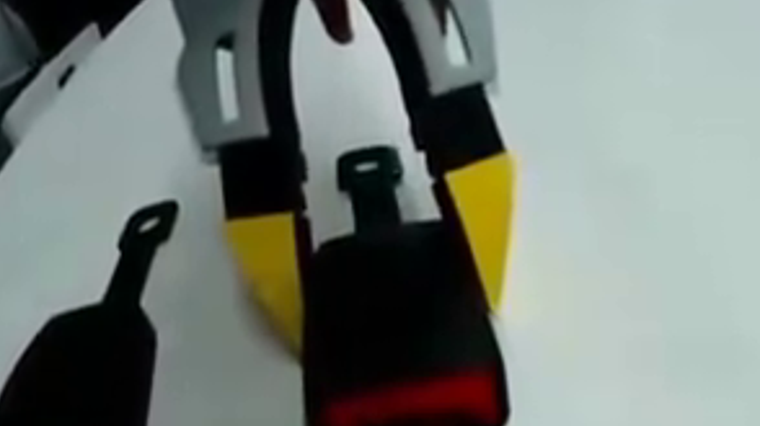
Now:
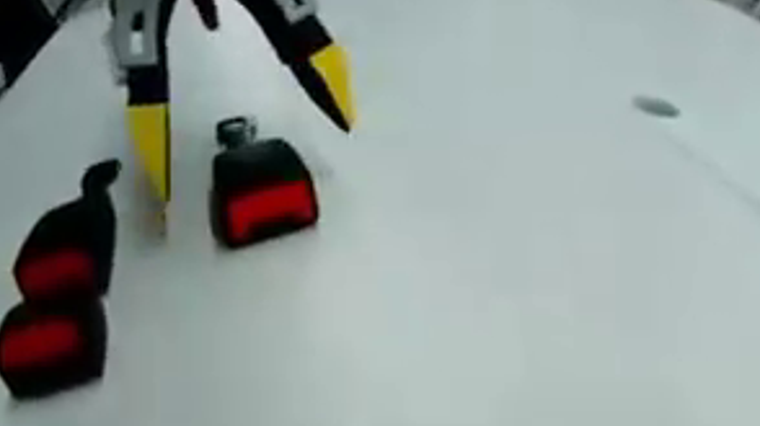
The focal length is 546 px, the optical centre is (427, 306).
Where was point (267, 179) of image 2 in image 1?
[425, 358]
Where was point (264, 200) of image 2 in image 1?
[419, 403]
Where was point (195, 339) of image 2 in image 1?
out of view
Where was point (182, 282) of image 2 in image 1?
out of view
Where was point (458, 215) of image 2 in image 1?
[751, 417]
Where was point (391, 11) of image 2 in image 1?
out of view
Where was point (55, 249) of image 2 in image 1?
out of view
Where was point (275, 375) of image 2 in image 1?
out of view
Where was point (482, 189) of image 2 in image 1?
out of view
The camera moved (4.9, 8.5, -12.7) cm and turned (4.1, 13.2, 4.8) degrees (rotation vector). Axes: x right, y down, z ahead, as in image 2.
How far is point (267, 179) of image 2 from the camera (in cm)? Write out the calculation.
Match in image 1: (425, 358)
Lens distortion: too large to triangulate
Depth by eye ≈ 25.3 cm
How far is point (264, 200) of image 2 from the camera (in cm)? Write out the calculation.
Match in image 1: (419, 403)
Lens distortion: small
Corrected for the turn = (419, 403) rotated by (-4.1, -13.2, -4.8) degrees = (300, 453)
Parallax in y = 453 − 200 = 253 px
Pixels from centre = 453 − 306 = 147 px
Depth = (focal length × move down − pixels from centre × move ahead) ÷ parallax = (546 × 8.5 − 147 × (-12.7)) ÷ 253 = (4641 − (-1866.9)) ÷ 253 = 6507.9 ÷ 253 = 25.7 cm
